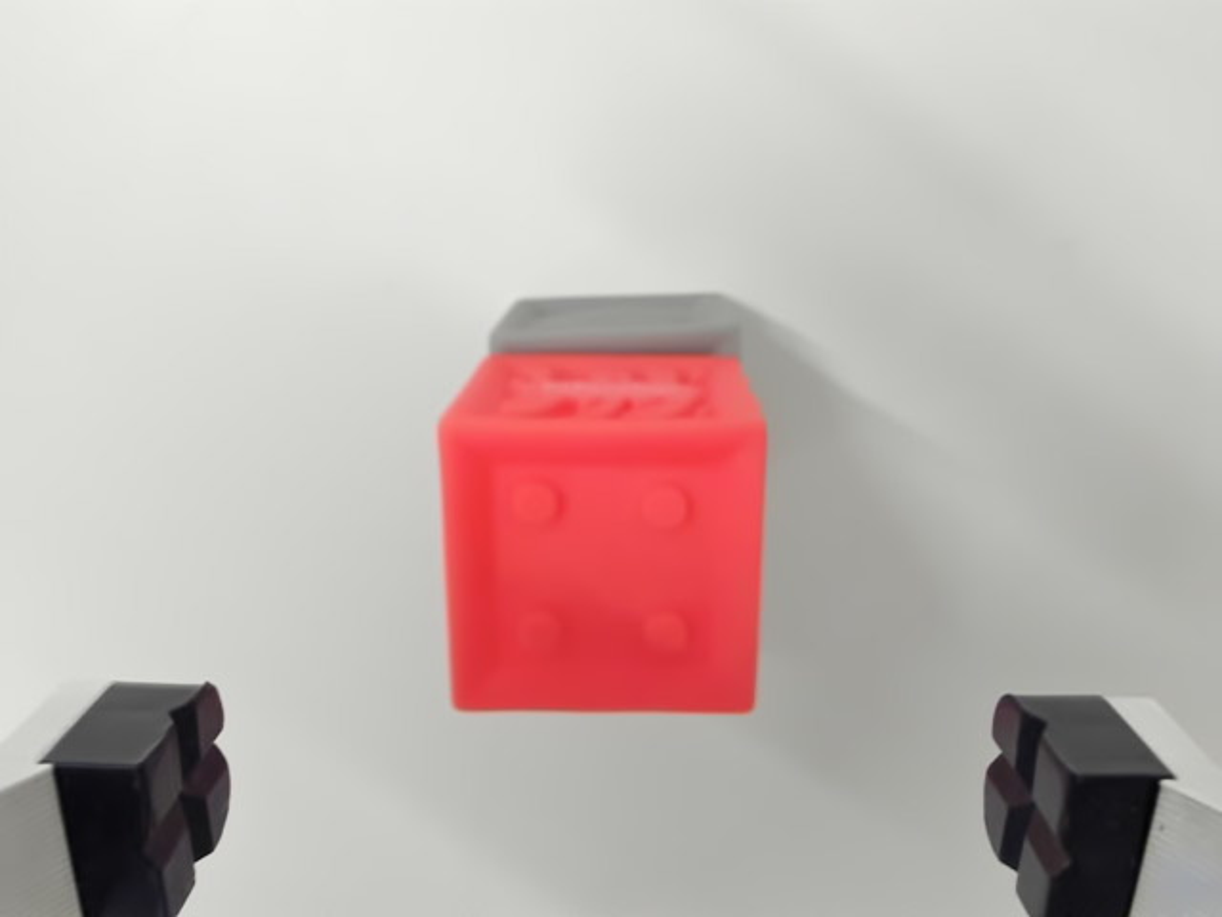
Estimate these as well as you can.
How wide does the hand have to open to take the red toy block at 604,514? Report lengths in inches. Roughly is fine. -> 2 inches, roughly.
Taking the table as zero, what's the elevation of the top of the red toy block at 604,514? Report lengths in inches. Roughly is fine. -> Its top is 4 inches up.
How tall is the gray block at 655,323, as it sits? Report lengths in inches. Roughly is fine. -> I'd say 2 inches.
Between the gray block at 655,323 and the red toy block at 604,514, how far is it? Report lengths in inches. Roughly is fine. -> They're about 3 inches apart.
